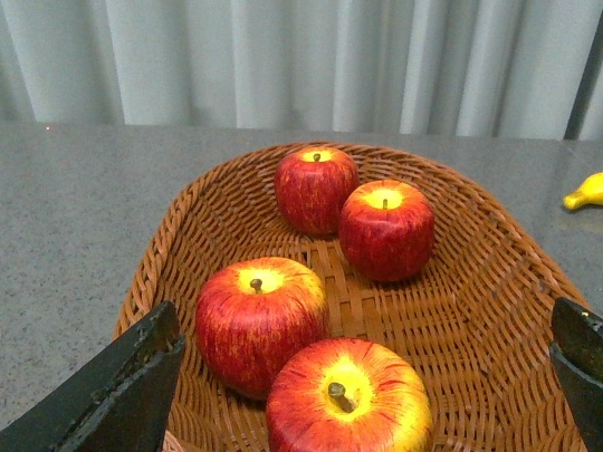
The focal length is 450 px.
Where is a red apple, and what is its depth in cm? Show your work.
Location: (315, 178)
Edge pixels: (293, 227), (330, 148)
Size in pixels = √((330 − 293)² + (227 − 148)²) = 87 px
Physical size ≈ 7.3 cm
Distance = focal length × physical size ÷ size in pixels = 450 × 7.3 ÷ 87 = 37.8 cm
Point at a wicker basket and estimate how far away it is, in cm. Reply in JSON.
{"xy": [469, 321], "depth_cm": 29.3}
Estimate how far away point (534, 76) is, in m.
0.632
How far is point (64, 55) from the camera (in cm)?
63.8
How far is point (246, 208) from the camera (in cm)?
39.0
